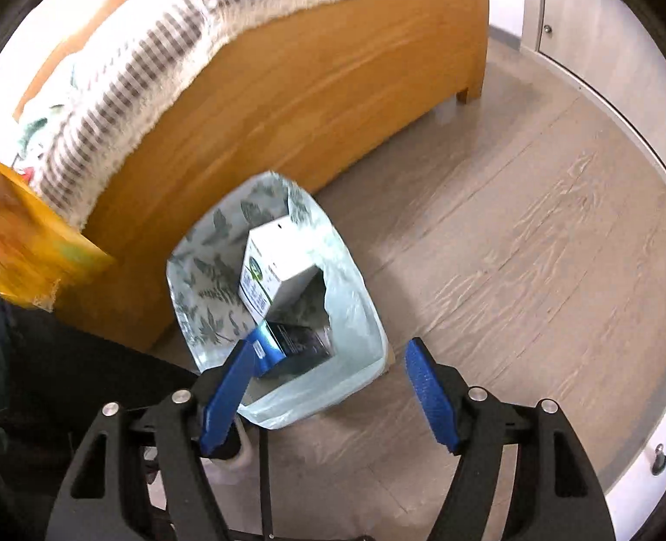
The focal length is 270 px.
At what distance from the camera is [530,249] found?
38.2 cm

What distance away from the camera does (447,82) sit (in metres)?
0.418

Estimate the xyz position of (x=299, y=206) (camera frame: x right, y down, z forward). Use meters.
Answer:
(-0.040, -0.077, 0.311)

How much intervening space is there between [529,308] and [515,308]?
2.8 centimetres

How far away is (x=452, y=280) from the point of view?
41.6 cm

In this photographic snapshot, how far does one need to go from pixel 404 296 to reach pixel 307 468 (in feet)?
1.204

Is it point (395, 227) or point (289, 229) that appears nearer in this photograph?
point (289, 229)

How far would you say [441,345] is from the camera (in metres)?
0.393

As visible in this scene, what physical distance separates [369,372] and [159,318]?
466 millimetres

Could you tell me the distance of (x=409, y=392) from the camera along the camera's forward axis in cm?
38.6

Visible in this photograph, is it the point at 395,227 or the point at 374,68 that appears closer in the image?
the point at 374,68

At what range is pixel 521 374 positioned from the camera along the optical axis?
1.089ft

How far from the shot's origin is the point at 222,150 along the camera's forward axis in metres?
0.298

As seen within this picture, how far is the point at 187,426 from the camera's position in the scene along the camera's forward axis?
2.33 inches

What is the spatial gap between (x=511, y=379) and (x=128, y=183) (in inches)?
24.26

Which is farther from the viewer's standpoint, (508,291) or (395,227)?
(395,227)

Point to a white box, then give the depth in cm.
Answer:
[276,263], 29.2 cm

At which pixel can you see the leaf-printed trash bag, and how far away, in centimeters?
(354, 376), 26.0 centimeters

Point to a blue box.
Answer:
[298,345]

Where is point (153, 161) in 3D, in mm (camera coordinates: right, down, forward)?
(-212, -130, 244)
